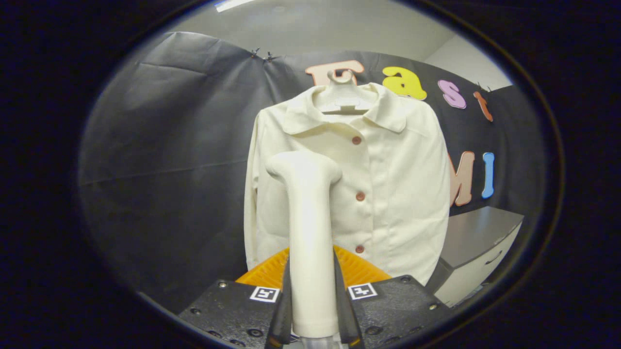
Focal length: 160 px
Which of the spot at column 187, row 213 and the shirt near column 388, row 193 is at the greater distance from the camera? spot at column 187, row 213
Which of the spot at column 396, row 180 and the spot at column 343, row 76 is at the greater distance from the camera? spot at column 343, row 76
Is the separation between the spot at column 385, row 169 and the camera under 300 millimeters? yes
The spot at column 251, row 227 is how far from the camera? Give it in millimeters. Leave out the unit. 266
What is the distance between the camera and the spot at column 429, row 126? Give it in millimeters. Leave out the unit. 226
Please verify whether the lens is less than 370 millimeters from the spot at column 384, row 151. yes
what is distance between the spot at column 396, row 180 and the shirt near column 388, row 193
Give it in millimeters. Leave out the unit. 28
